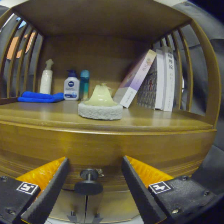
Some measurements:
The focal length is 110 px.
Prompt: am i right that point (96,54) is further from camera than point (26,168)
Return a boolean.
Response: true

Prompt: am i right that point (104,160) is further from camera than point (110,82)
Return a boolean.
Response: false

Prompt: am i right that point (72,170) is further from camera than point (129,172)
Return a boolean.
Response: true

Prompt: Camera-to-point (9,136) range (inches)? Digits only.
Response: 4.7

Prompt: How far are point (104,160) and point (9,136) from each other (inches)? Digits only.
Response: 6.0

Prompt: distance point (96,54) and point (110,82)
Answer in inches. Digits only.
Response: 7.4

